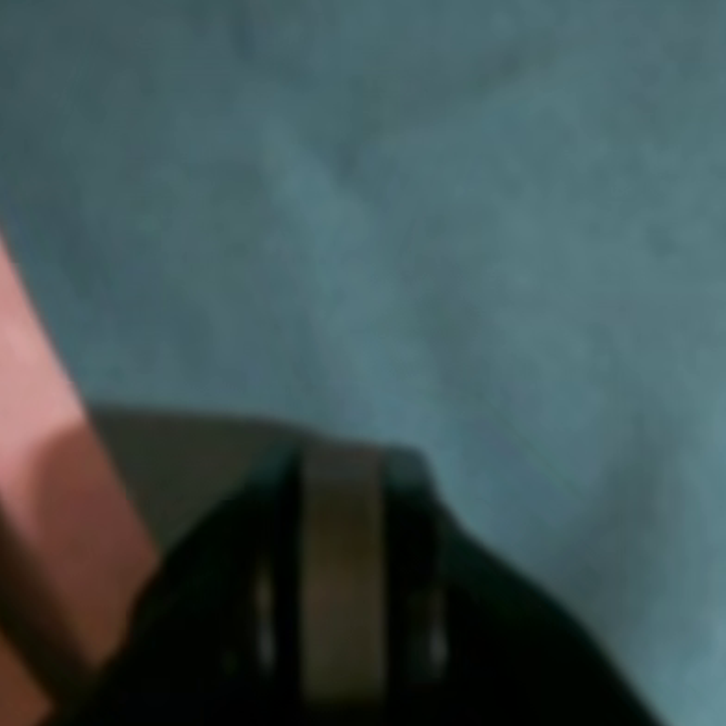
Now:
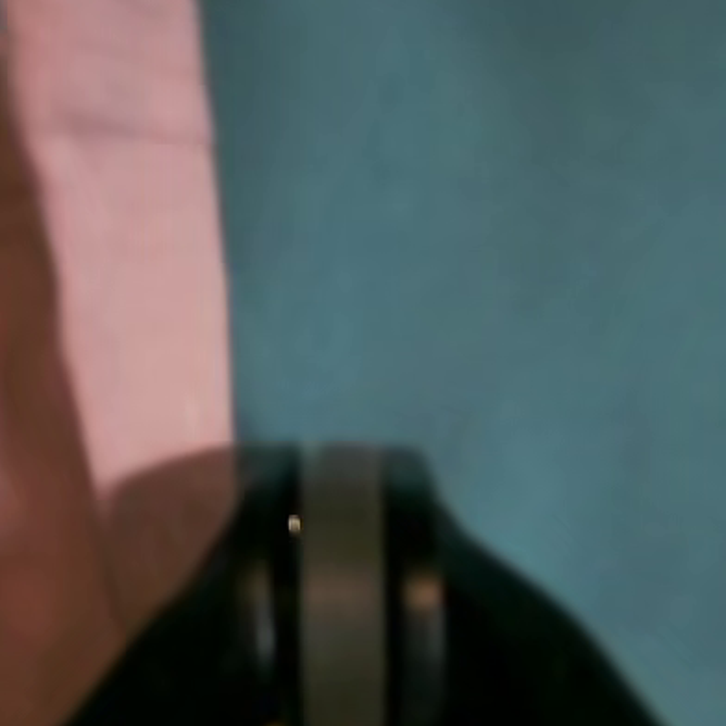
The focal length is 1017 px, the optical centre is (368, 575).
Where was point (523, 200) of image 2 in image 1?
hidden
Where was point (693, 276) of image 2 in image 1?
out of view
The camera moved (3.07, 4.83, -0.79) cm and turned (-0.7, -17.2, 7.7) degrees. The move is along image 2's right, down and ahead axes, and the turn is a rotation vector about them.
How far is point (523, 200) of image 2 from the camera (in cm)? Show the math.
Same point in image 1: hidden, so can't triangulate
Depth ≈ 11.4 cm
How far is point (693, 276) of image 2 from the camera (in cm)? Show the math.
Same point in image 1: out of view, so can't triangulate
Depth ≈ 11.4 cm
